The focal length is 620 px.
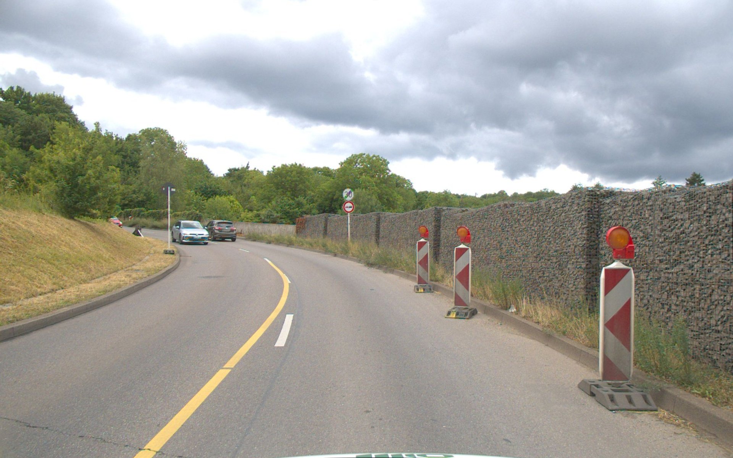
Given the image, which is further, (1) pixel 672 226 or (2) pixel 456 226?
(2) pixel 456 226

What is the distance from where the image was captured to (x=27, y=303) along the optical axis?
11.2m

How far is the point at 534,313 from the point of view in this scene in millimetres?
9841

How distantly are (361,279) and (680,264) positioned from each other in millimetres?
11806

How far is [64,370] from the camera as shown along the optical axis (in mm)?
6562

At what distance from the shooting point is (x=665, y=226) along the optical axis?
300 inches

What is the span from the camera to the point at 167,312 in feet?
37.4

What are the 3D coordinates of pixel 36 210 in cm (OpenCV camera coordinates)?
(-1095, -46, 2008)

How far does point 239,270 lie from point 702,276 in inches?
671

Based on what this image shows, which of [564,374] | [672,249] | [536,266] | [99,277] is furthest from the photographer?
[99,277]

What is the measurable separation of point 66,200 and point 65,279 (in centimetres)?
1021

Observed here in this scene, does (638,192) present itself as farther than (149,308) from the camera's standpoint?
No

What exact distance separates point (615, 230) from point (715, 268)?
104 inches

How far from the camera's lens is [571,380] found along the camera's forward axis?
250 inches

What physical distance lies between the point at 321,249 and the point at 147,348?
26.3m

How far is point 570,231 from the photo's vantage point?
409 inches

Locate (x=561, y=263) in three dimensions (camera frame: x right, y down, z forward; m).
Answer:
(3.27, 0.63, 10.70)

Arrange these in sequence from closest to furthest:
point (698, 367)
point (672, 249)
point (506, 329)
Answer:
point (698, 367), point (672, 249), point (506, 329)

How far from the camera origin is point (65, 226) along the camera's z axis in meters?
20.7

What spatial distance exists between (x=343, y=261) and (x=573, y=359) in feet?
65.4

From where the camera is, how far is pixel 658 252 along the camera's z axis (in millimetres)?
7796

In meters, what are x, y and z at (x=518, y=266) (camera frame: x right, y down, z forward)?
(3.00, 0.82, 12.71)

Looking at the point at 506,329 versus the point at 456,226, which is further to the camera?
the point at 456,226
